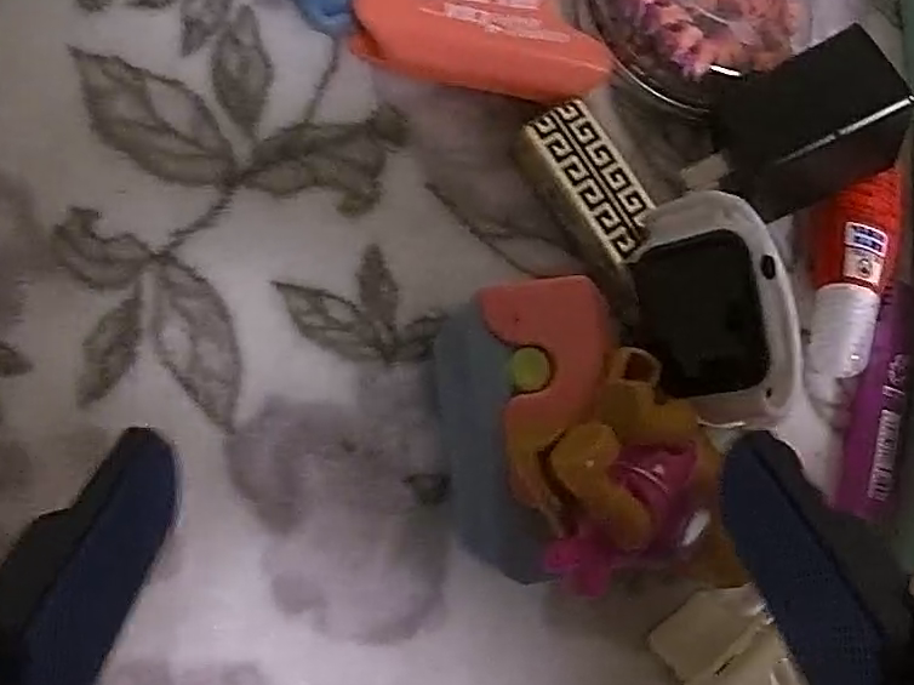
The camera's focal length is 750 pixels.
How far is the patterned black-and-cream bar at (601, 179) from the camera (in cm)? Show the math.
Real span: about 2.3 cm
Endpoints: (555, 210), (628, 162)
Span in pixels = sqrt((628 - 555)^2 + (210 - 162)^2) = 87 px
Depth = focal length * real span / span in pixels = 750 * 2.3 / 87 = 19.8 cm
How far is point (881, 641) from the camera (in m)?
0.061
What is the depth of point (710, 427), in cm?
16.6
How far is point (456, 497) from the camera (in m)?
0.167
